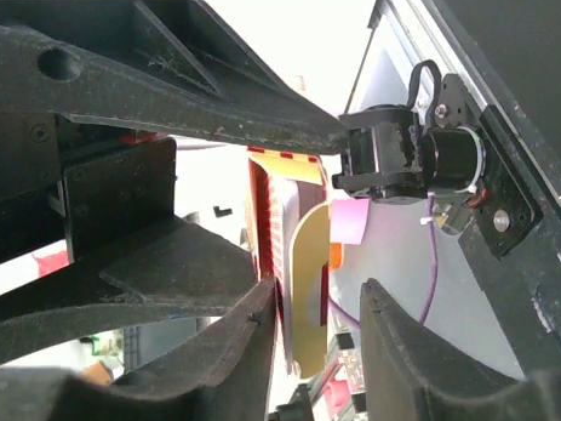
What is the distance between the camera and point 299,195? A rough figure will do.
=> 12 centimeters
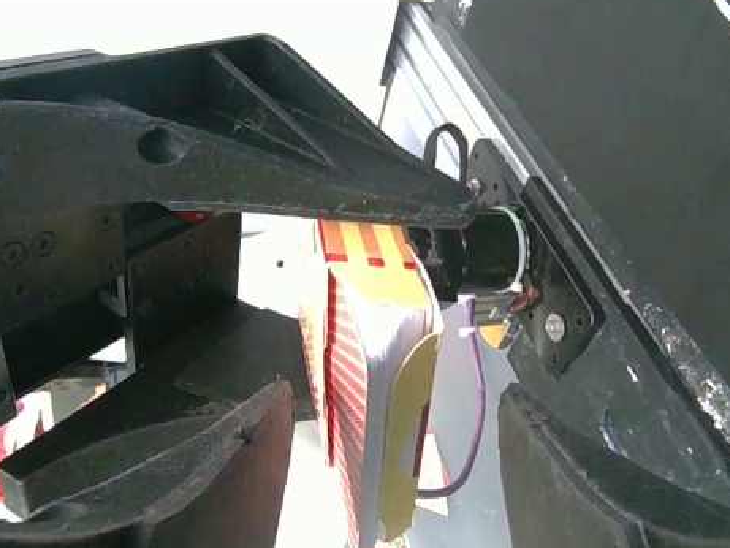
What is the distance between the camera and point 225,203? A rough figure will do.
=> 14 centimeters
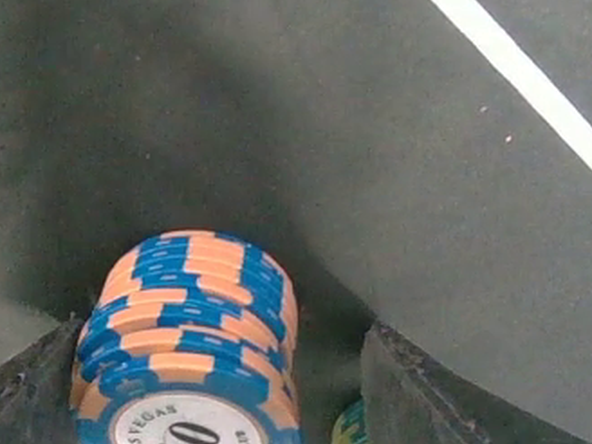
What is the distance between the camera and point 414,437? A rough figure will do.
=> 10 centimeters
